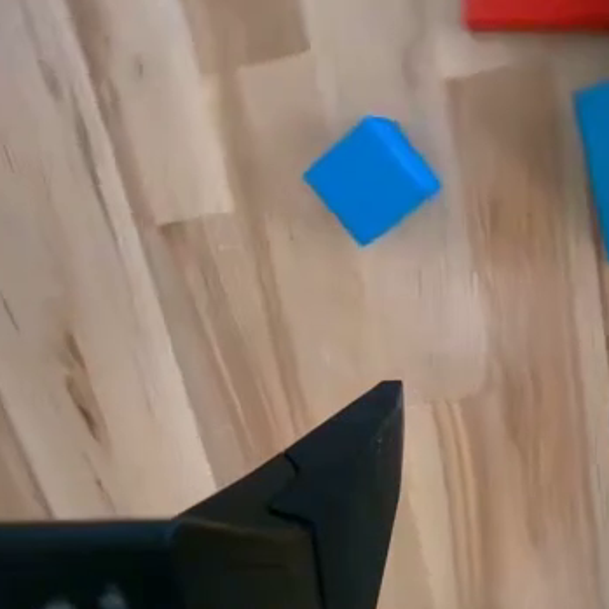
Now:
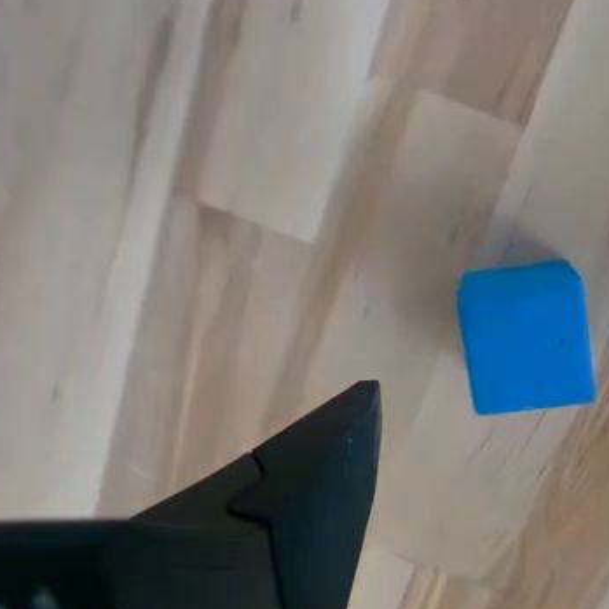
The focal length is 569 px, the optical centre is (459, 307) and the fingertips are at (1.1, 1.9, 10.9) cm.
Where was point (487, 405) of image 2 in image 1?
[367, 236]
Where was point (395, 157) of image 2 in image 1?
[248, 122]
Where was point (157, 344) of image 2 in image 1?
[184, 332]
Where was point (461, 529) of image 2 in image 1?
[445, 357]
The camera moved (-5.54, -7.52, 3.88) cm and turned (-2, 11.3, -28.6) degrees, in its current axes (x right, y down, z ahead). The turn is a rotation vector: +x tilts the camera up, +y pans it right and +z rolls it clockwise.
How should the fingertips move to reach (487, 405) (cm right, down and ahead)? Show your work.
Match in image 1: (367, 236)
Lens distortion: small
Without the rotation = (367, 236) rotated by (2, -11.3, 28.6) degrees = (304, 147)
Parallax in y = 147 − 405 = -258 px
Pixels from centre = 147 − 307 = -160 px
Depth = (focal length × move down − pixels from centre × move ahead) / parallax = (569 × (-7.52) − (-160) × 3.88) / (-258) = (-4278.88 − (-620.8)) / (-258) = -3658.08 / (-258) = 14.2 cm
Right of the camera = (x − centre x) × depth / focal length = (487 − 459) × 14.2 / 569 = 0.7 cm
Down from the camera = (y − centre y) × depth / focal length = (405 − 307) × 14.2 / 569 = 2.4 cm
Offset = (right, down, depth) − fingertips = (0.7, 2.4, 14.2) − (1.1, 1.9, 10.9) = (-0.4, 0.5, 3.3) cm
Is that point where the fingertips would close? no
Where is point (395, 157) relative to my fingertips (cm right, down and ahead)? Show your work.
Match in image 1: (248, 122)
Lens distortion: small
Without the rotation = (248, 122) rotated by (2, -11.3, 28.6) degrees = (245, -31)
Parallax in y = -31 − 157 = -188 px
Pixels from centre = -31 − 307 = -338 px
Depth = (focal length × move down − pixels from centre × move ahead) / parallax = (569 × (-7.52) − (-338) × 3.88) / (-188) = (-4278.88 − (-1311.44)) / (-188) = -2967.44 / (-188) = 15.8 cm
Right of the camera = (x − centre x) × depth / focal length = (395 − 459) × 15.8 / 569 = -1.8 cm
Down from the camera = (y − centre y) × depth / focal length = (157 − 307) × 15.8 / 569 = -4.2 cm
Offset = (right, down, depth) − fingertips = (-1.8, -4.2, 15.8) − (1.1, 1.9, 10.9) = (-2.9, -6.1, 4.9) cm
Is that point where the fingertips would close? no
